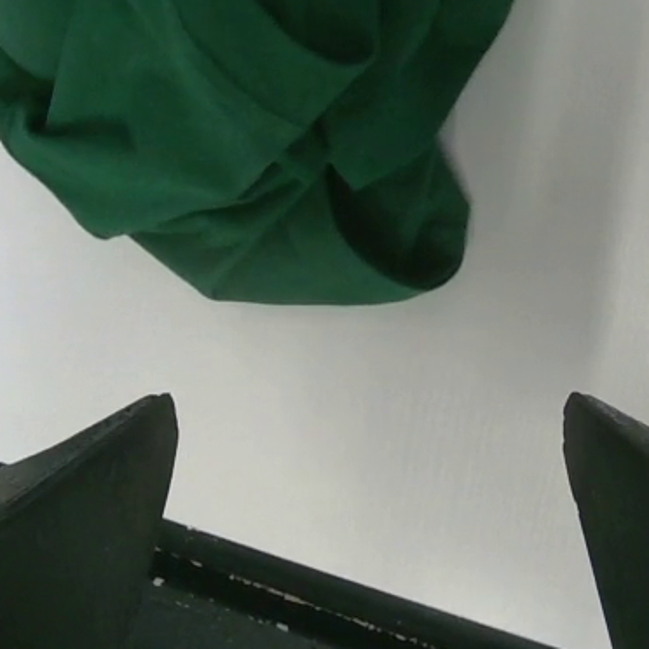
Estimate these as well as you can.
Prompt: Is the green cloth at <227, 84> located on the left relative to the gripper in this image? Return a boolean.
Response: true

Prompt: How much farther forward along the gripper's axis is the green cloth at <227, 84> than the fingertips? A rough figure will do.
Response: 12 cm

